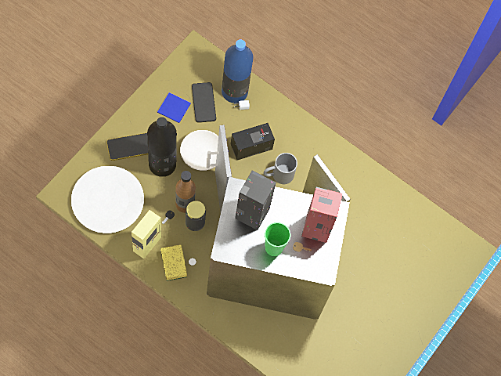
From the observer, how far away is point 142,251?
10.606ft

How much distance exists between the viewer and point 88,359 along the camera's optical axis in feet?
12.588

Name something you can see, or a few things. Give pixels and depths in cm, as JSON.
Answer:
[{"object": "box", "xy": [146, 234], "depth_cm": 313.1}, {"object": "tile", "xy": [174, 107], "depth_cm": 348.3}]

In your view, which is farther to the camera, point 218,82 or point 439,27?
point 439,27

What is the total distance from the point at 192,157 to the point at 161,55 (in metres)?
1.018

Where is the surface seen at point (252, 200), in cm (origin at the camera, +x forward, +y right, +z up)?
(280.4, 0.5, -3.2)

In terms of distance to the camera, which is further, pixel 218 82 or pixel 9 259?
pixel 9 259

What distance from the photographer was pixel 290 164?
11.188ft

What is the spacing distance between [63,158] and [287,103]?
1.050 meters

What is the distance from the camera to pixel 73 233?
4.013 m

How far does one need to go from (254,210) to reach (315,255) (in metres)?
0.234

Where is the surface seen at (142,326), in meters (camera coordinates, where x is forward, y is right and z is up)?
(3.896, -0.395, -0.504)

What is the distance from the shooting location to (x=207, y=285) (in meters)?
3.168

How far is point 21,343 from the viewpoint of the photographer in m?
3.841

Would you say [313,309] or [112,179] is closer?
[313,309]

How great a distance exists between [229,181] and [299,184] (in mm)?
448

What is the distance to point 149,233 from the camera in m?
3.151

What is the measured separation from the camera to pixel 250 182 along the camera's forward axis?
281.5 centimetres
